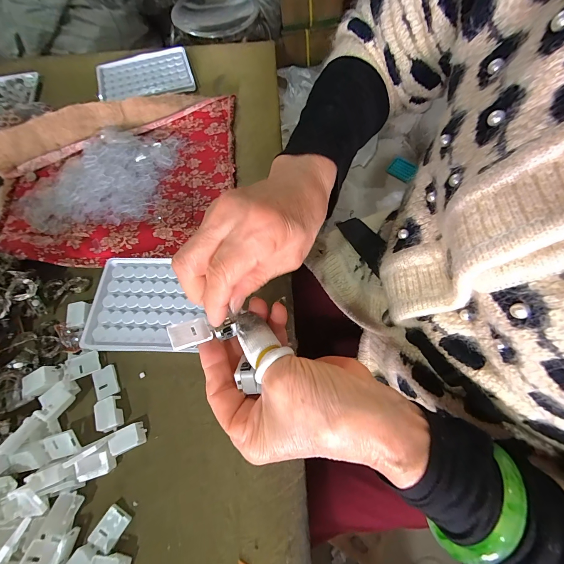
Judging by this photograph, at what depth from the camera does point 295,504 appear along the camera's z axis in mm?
224

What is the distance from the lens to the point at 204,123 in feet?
1.23

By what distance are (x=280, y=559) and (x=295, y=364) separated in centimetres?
16.4

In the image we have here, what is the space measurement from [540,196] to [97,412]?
1.091 ft

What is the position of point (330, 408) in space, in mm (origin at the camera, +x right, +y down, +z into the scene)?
(27, 69, 155)

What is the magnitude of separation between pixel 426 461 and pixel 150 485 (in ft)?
0.70

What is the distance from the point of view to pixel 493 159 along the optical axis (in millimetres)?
150

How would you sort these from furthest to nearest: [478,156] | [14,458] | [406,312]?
[14,458], [406,312], [478,156]

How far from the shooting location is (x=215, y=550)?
217 mm

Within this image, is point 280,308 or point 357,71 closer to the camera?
point 280,308

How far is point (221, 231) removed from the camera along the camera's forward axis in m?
0.17

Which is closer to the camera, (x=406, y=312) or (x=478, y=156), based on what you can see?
(x=478, y=156)

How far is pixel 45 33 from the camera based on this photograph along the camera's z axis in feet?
3.56

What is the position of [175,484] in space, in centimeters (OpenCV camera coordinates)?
(-8.7, 16.5, 23.4)

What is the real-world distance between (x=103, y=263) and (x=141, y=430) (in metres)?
0.17

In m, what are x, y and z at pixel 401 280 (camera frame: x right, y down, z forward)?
(0.089, -0.001, 0.214)

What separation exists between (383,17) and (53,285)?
399mm

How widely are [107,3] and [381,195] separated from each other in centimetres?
131.9

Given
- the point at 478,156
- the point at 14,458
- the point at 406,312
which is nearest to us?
the point at 478,156

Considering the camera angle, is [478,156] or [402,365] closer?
[478,156]

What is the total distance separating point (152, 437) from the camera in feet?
0.81

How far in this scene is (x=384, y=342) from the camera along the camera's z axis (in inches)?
11.55

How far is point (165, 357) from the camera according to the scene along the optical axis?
0.27 metres
